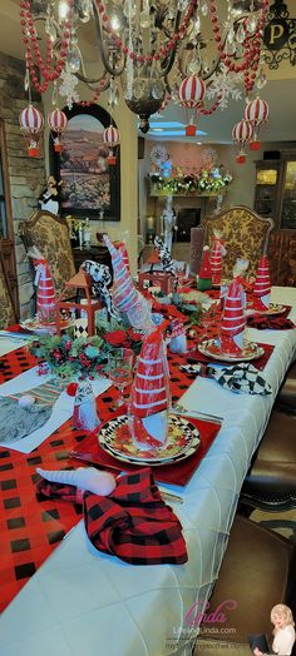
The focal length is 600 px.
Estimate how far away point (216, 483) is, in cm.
153.3
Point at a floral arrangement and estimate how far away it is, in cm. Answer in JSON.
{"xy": [82, 352], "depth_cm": 205.3}
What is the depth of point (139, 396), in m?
1.568
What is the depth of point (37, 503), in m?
1.422
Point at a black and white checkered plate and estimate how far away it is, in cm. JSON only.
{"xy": [154, 457], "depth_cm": 155.0}
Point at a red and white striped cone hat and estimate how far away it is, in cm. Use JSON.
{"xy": [151, 392], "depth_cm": 156.2}
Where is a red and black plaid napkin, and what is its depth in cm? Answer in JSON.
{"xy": [128, 520], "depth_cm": 127.1}
